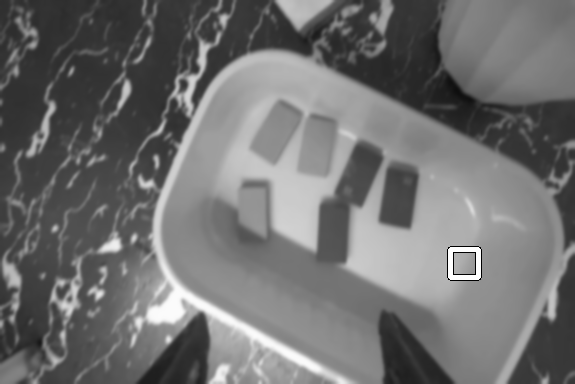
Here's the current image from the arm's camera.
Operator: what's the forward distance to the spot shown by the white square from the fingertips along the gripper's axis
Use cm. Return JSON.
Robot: {"answer_cm": 10.8}
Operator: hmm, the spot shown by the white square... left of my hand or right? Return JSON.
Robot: {"answer": "right"}
